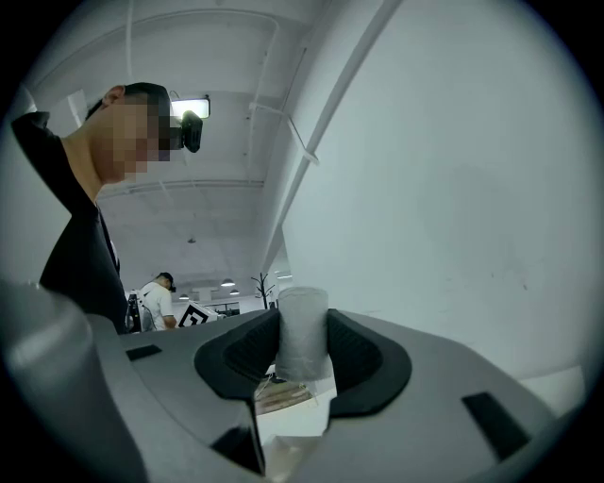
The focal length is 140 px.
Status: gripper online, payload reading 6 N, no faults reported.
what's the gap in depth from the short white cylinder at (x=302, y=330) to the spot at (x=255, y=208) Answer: About 3.48 m
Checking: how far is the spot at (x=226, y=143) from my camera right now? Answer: About 1.86 m
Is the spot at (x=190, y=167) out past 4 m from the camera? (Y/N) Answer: N
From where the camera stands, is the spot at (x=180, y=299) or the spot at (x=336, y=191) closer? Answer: The spot at (x=336, y=191)
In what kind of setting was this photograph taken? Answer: An indoor room with white walls
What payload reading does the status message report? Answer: 6 N
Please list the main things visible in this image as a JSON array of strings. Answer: ["gripper with black fingertips", "pale translucent cylindrical object", "person wearing a head-mounted device", "person in a white shirt", "coat rack", "ceiling lamps", "white wall"]
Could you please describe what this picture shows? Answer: A fisheye view from a gripper shows a pale cylindrical object between its black fingertips, with a person wearing a head-mounted device on the left and another person in a white shirt in the background.
